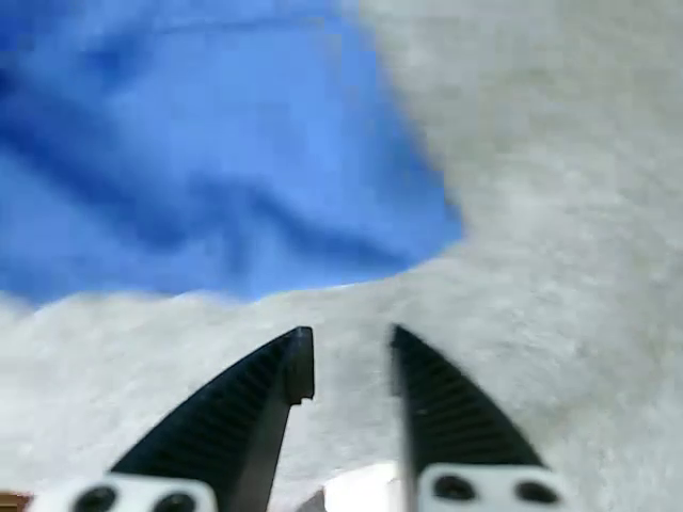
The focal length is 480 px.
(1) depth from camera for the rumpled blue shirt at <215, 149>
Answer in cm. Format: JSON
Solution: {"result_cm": 16.1}
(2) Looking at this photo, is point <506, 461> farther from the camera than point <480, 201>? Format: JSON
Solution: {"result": false}
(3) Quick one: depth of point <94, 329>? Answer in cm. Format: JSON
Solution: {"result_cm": 20.7}
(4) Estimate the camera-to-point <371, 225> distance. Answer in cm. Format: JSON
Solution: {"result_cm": 18.2}
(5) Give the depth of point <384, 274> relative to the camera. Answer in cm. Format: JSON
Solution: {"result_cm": 19.2}
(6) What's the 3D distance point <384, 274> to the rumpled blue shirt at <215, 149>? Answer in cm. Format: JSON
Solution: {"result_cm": 8.0}
